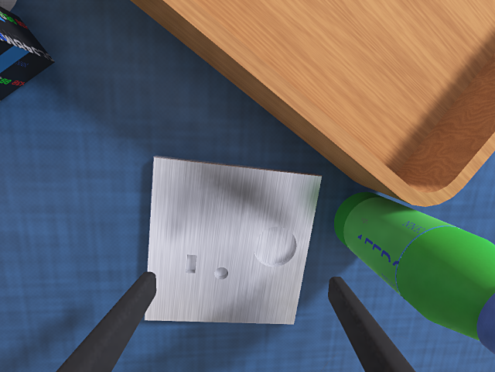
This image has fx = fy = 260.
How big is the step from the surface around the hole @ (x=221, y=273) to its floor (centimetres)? 0.5
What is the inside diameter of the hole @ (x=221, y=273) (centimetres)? 0.9
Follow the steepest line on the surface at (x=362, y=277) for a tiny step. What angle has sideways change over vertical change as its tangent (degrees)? 90
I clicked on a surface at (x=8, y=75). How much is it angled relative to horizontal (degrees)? 90
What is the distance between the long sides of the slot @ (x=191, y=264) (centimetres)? 0.6
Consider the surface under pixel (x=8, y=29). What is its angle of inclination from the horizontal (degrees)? 90
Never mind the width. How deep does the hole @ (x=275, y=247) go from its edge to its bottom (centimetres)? 0.5
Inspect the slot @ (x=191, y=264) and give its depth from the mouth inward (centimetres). 0.4
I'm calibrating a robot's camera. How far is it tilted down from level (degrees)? 76
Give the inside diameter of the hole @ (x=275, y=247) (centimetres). 3.0
